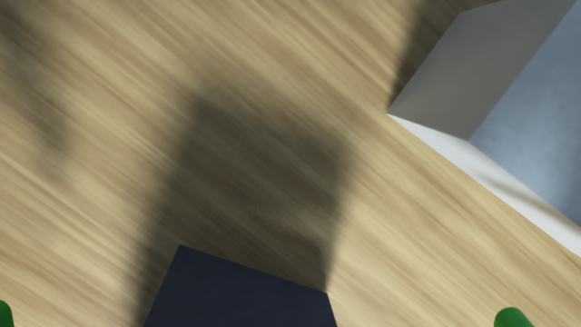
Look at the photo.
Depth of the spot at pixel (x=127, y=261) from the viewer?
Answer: 5.2 inches
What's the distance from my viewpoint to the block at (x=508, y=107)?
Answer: 3.0 inches
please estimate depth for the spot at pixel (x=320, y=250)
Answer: 5.3 inches
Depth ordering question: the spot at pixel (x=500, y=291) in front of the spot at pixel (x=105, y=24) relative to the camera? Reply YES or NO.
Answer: NO
